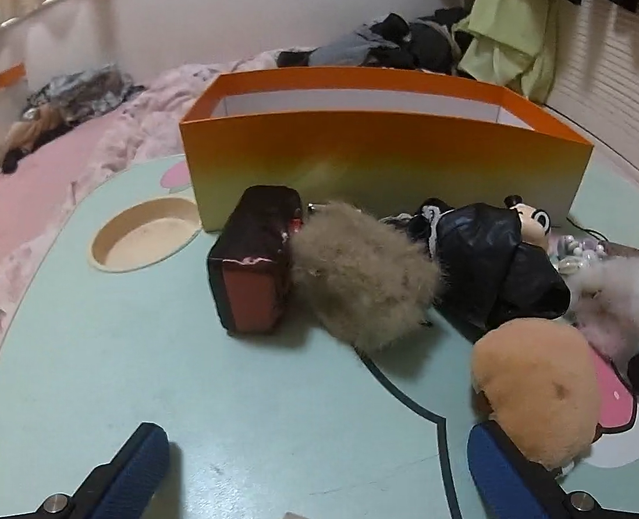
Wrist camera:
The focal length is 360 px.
Depth comparison between point (467, 373) and the open orange box at (382, 155): which is farther? Reply in plain English. Answer: I think the open orange box at (382, 155).
Tell me the distance from the viewpoint to point (50, 410). Round it. Reply in plain English. Answer: Around 11 centimeters.
What is the true 3D distance from point (222, 241) to point (404, 380)? Round it. Reply in plain English. Answer: 8 centimeters or so.
Guess how far the tan plush at (539, 387) is from the lens. Round it. Reply in plain English. Answer: Roughly 9 centimeters.
Check whether the camera can see a dark red pouch. Return a boolean. Answer: true
